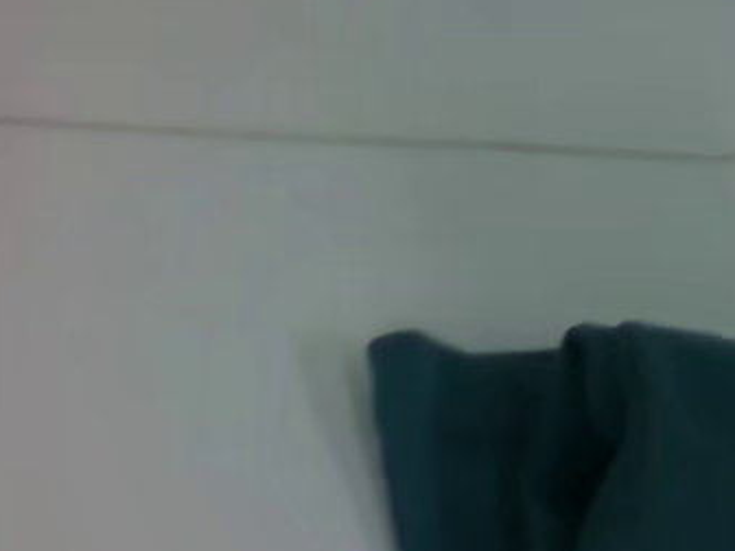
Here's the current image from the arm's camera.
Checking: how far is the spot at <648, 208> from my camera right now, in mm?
The camera is 350 millimetres from the spot at <648, 208>.

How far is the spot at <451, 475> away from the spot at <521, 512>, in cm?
I get 1.6 centimetres.

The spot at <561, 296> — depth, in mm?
Approximately 322 millimetres.

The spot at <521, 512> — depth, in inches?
It's roughly 10.8 inches from the lens.

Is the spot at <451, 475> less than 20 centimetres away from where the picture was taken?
No

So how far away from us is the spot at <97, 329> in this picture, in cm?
Close to 28.4 centimetres.

